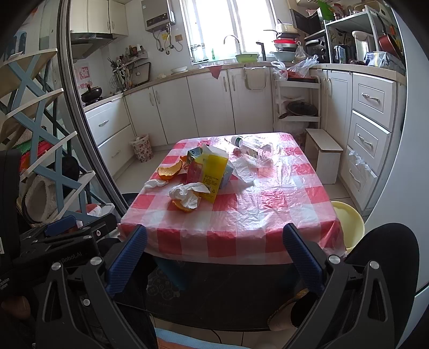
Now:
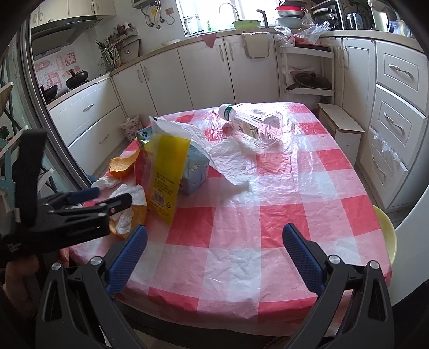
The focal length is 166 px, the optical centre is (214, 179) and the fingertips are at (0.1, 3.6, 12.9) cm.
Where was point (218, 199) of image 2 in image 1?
[238, 189]
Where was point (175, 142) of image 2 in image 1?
[218, 159]
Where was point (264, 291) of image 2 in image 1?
[267, 224]
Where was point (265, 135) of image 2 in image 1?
[262, 156]
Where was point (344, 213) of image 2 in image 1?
[306, 194]
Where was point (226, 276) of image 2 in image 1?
[247, 221]
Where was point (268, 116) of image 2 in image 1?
[264, 144]
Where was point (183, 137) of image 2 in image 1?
[224, 156]
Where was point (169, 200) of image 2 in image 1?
[214, 188]
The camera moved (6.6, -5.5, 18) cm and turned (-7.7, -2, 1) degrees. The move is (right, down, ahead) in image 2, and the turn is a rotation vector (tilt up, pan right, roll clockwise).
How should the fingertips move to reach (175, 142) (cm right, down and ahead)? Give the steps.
Match in image 1: (218, 159)
Lens distortion: small
Corrected for the turn = (218, 159) rotated by (7.7, 2, -1) degrees = (223, 136)
Parallax in x = 223 - 175 = 48 px
Pixels from centre = 223 - 214 = 9 px
Depth = (focal length * move right - pixels from centre * move ahead) / parallax = (166 * 6.6 - 9 * 18) / 48 = (1095.6 - 162) / 48 = 933.6 / 48 = 19.4 cm
Right of the camera ~ -4.8 cm
Down from the camera ~ -4.6 cm
Offset = (right, down, depth) - fingertips = (-4.8, -4.6, 19.4) - (0.1, 3.6, 12.9) = (-4.9, -8.2, 6.5) cm
Would closing now pinch that exact spot? no
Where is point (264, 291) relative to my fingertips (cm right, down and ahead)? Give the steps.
Match in image 1: (267, 224)
Lens distortion: too large to triangulate
Depth ~ 11.8 cm
Right of the camera ~ 4.4 cm
Down from the camera ~ 9.9 cm
Offset = (right, down, depth) - fingertips = (4.4, 9.9, 11.8) - (0.1, 3.6, 12.9) = (4.3, 6.3, -1.1) cm
Would closing now pinch that exact spot? no
